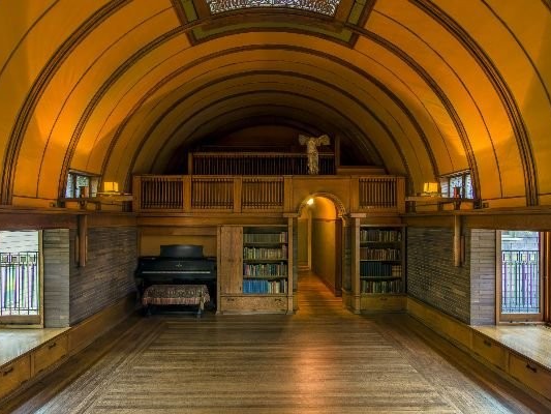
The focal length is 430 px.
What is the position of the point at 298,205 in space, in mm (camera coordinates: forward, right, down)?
(9473, 504, -34)

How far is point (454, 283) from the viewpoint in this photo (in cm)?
725

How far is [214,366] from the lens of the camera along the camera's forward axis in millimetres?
6153

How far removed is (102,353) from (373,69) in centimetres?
637

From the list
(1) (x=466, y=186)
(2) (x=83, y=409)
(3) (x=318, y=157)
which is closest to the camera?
(2) (x=83, y=409)

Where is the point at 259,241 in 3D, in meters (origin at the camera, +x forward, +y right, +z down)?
(9.65, -0.35, 0.79)

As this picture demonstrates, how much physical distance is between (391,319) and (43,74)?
7.59 metres

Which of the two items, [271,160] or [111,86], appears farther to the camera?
[271,160]

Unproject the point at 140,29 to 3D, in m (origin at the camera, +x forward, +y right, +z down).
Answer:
(5.44, -1.73, -2.27)

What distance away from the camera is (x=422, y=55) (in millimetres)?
5901

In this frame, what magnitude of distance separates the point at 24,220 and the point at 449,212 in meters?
6.35

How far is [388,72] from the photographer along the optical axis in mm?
6962

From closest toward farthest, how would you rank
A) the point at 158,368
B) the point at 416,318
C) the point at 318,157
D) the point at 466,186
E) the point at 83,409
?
the point at 83,409, the point at 158,368, the point at 466,186, the point at 416,318, the point at 318,157

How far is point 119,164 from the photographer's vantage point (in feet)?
27.7

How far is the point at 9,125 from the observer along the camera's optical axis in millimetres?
4822

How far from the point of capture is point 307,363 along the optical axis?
20.7ft

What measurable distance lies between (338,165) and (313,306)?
3422 millimetres

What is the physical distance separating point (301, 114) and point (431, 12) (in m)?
6.74

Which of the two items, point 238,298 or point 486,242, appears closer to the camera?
point 486,242

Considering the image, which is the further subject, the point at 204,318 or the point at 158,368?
the point at 204,318

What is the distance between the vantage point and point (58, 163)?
20.4ft

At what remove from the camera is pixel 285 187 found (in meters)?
9.49

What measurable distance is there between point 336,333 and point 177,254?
13.2 feet
